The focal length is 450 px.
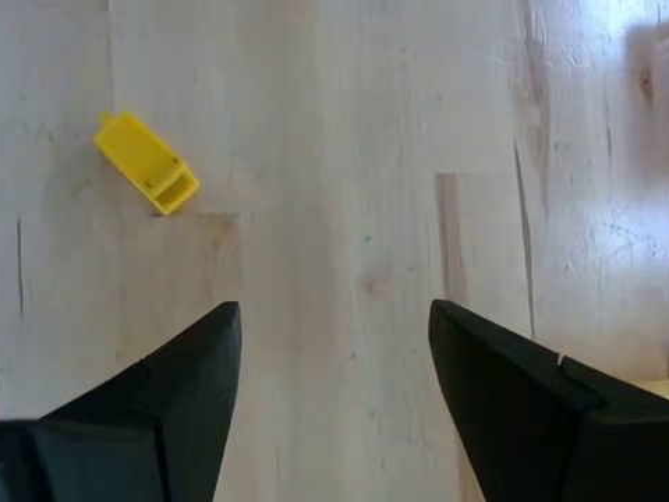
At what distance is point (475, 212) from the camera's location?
20.9cm

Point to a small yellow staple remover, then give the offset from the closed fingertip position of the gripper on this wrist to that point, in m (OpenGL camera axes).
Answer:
(144, 165), offset (-0.067, 0.047, -0.039)

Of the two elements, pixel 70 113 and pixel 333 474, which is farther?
pixel 333 474

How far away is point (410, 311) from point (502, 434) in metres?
0.12

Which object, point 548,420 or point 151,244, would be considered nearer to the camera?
point 548,420

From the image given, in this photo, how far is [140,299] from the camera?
16.4cm

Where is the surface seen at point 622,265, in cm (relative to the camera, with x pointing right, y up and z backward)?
(14.2, -0.7, -23.4)

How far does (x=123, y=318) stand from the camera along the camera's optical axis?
162mm

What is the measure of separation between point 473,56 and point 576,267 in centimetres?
11.1

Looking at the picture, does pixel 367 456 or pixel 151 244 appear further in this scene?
pixel 367 456

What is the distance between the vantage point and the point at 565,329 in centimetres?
22.1

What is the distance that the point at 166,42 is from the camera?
171mm

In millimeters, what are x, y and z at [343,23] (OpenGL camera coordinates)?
(4, 98, -194)

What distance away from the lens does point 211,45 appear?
17.6 cm

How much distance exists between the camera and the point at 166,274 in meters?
0.17

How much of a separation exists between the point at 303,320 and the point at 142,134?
0.09 meters

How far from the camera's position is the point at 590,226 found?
22.9cm

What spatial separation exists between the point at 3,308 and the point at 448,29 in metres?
0.21
